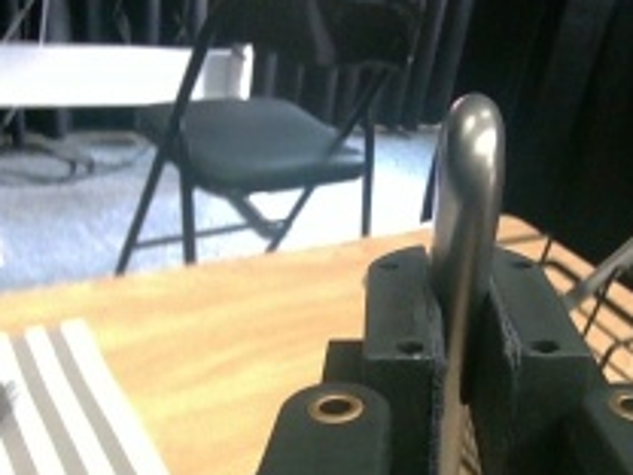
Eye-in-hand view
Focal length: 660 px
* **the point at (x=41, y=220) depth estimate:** 175 centimetres
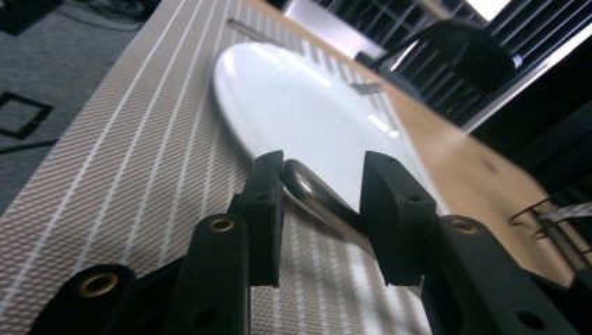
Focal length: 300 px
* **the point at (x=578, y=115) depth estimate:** 131 centimetres
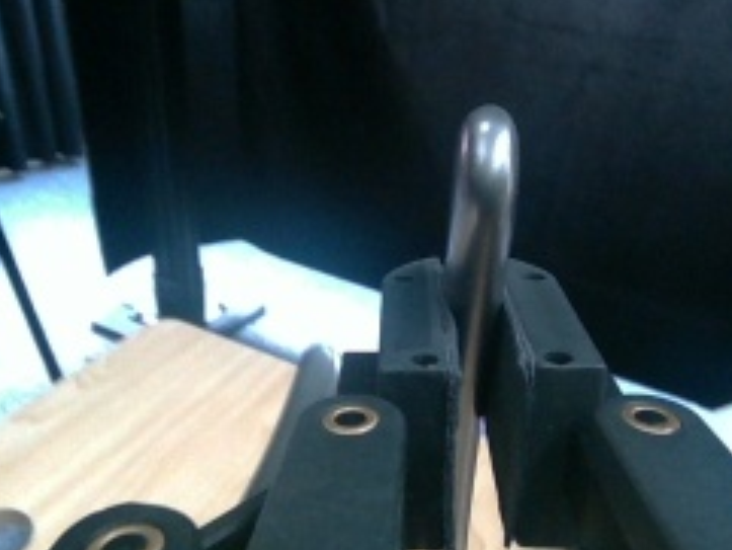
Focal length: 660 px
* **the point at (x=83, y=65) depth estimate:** 126 centimetres
